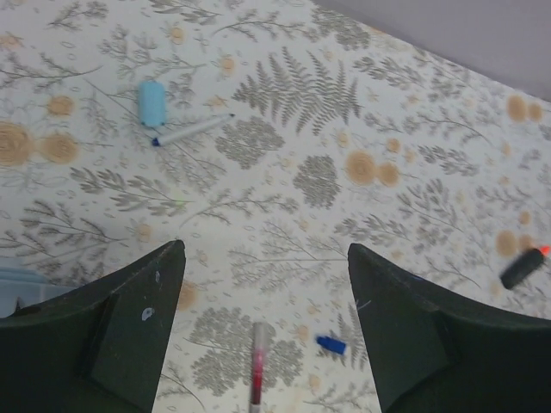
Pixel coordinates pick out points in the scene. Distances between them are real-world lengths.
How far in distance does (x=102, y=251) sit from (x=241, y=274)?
0.136m

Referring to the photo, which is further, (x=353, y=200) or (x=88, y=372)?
(x=353, y=200)

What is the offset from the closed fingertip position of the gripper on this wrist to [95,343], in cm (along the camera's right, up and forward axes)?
(-3.7, -1.2, -7.5)

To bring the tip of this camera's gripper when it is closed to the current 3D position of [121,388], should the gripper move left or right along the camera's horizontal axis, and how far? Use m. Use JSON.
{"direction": "left", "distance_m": 0.037}

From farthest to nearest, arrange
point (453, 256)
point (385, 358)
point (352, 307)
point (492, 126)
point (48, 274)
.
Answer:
point (492, 126)
point (453, 256)
point (352, 307)
point (48, 274)
point (385, 358)

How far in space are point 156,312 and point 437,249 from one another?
418mm

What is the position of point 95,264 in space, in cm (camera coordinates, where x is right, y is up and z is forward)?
(-16.1, -5.1, 31.1)

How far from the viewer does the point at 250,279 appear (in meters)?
0.358

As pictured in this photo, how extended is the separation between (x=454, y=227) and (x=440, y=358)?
1.435 feet

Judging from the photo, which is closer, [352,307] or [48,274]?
[48,274]

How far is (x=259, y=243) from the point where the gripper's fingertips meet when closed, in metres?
0.214

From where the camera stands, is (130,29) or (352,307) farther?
(352,307)

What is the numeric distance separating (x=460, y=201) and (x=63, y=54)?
49.2cm

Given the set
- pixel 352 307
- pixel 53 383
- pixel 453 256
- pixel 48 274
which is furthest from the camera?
pixel 453 256

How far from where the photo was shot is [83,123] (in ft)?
1.023

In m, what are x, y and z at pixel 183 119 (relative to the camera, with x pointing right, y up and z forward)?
(-0.086, 0.092, 0.341)

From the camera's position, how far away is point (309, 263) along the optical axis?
0.381 meters

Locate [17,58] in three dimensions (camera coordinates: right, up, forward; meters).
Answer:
(-0.223, 0.134, 0.296)

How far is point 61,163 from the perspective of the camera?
305 millimetres

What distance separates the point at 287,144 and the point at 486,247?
12.77 inches

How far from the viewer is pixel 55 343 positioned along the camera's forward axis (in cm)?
6.1

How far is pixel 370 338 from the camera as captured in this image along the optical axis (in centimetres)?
11.7

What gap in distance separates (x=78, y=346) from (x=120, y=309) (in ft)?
0.061

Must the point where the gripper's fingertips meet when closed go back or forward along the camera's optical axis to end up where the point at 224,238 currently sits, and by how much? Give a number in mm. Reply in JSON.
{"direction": "forward", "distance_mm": 201}

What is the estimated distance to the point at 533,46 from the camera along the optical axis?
419 mm

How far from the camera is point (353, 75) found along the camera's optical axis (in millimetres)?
408

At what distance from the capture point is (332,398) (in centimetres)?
38.5
